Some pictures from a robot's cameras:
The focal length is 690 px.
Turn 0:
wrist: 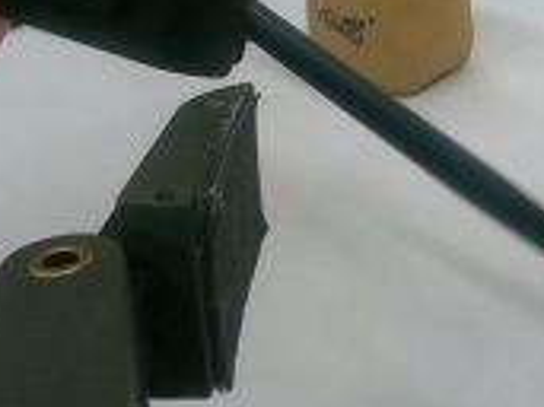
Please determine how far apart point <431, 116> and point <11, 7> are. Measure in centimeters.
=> Around 22.4 centimeters, point to point.
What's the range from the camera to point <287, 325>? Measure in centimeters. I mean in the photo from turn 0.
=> Close to 21.9 centimeters.
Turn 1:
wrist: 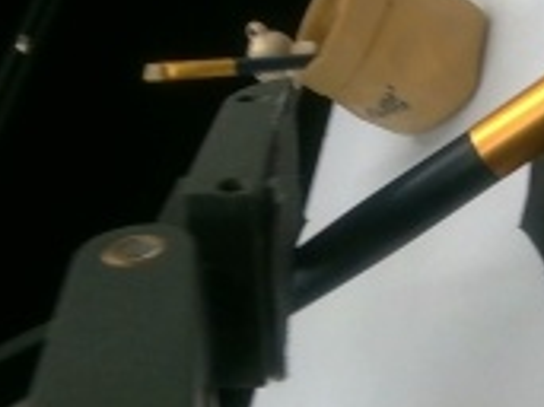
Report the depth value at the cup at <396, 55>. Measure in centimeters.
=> Estimated at 31.0 centimeters.
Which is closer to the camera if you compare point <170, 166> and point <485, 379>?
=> Point <485, 379>.
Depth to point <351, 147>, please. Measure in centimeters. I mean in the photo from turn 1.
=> Roughly 48.2 centimeters from the viewpoint.
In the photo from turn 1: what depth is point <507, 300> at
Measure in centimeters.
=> The depth is 23.9 centimeters.
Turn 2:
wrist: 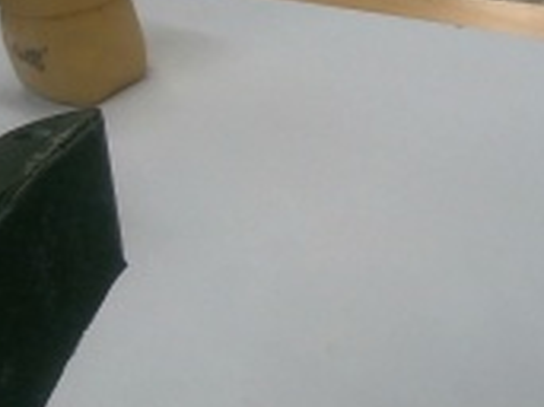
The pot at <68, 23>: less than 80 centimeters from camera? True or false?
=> true
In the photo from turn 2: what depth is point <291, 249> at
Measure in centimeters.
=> About 29.0 centimeters from the camera.
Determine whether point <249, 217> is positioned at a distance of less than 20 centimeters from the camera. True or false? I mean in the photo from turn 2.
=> false
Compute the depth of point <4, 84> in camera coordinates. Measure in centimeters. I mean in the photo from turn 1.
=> About 106.2 centimeters from the camera.
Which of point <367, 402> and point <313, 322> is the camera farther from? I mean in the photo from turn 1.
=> Point <313, 322> is deeper.
